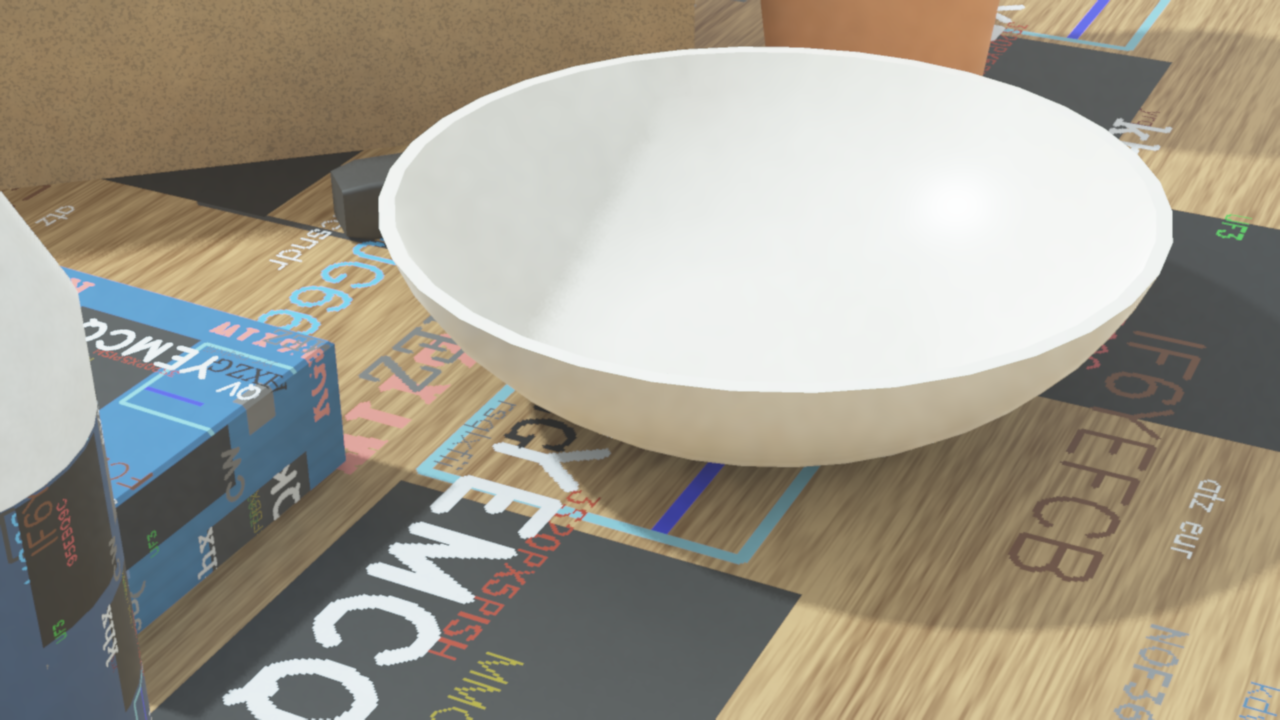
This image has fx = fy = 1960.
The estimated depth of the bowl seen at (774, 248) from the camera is 437 millimetres.
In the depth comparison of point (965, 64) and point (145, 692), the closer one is point (145, 692).
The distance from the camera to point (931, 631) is 327 millimetres.
